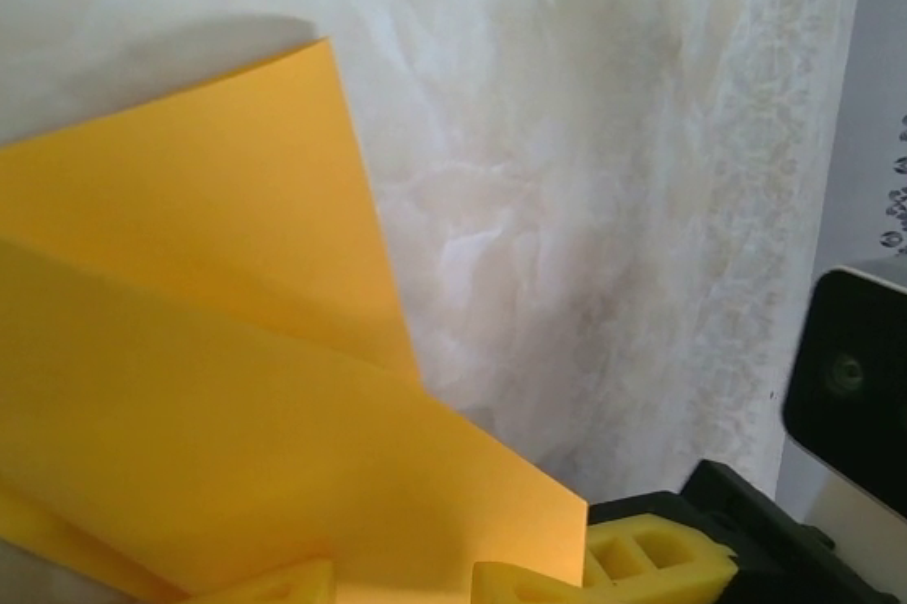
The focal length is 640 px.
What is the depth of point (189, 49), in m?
0.07
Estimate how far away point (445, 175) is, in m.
0.11
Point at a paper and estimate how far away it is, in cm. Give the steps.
Pixel: (220, 448)
Edges: (137, 560), (266, 331)
Size in the image = sqrt((266 - 137)^2 + (560 - 331)^2) = 263 px
Physical size ≈ 3.1 cm
Distance from the camera = focal length * physical size / size in the image = 640 * 3.1 / 263 = 7.5 cm
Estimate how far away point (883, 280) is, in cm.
11.5
